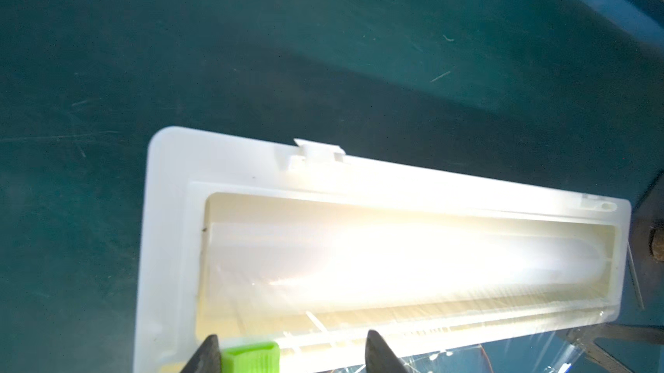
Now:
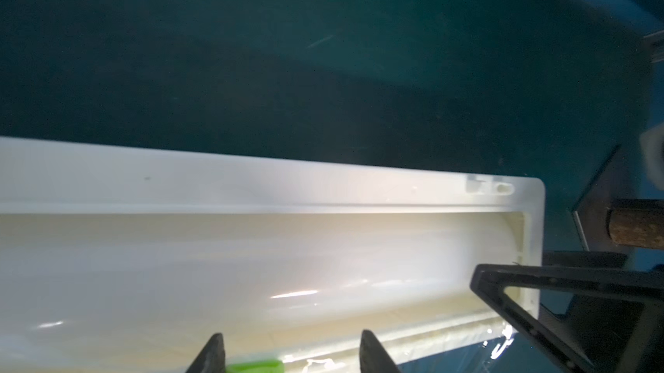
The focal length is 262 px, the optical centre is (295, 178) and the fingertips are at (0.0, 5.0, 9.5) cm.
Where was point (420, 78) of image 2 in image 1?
[510, 107]
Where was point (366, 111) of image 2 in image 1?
[469, 134]
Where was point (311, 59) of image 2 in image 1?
[433, 90]
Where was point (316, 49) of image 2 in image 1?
[437, 82]
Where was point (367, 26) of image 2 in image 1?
[474, 63]
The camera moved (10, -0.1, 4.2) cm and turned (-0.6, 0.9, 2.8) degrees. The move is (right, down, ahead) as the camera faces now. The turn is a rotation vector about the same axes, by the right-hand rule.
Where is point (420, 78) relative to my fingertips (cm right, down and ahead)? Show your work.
In image 1: (510, 107)
Lens distortion: small
With the camera's turn undone = (510, 107) rotated by (0.6, -0.9, -2.8) degrees = (500, 95)
Shift in x = 500 − 420 = 80 px
Pixels from centre = 500 − 295 = 205 px
Depth = (focal length × move right − pixels from centre × move ahead) ÷ shift = (262 × 10 − 205 × 4.2) ÷ 80 = (2620 − 861) ÷ 80 = 1759 ÷ 80 = 22.0 cm
Right of the camera ≈ 10.6 cm
Down from the camera ≈ -7.9 cm
From the fingertips = (right, down, depth) − fingertips = (10.6, -7.9, 22.0) − (0.0, 5.0, 9.5) = (10.6, -12.9, 12.5) cm
Between the fingers? no
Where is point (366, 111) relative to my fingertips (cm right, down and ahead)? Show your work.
In image 1: (469, 134)
Lens distortion: small
With the camera's turn undone = (469, 134) rotated by (0.6, -0.9, -2.8) degrees = (461, 123)
Shift in x = 461 − 366 = 95 px
Pixels from centre = 461 − 295 = 166 px
Depth = (focal length × move right − pixels from centre × move ahead) ÷ shift = (262 × 10 − 166 × 4.2) ÷ 95 = (2620 − 697.2) ÷ 95 = 1922.8 ÷ 95 = 20.2 cm
Right of the camera ≈ 5.5 cm
Down from the camera ≈ -4.9 cm
From the fingertips = (right, down, depth) − fingertips = (5.5, -4.9, 20.2) − (0.0, 5.0, 9.5) = (5.5, -9.9, 10.7) cm
Between the fingers? no
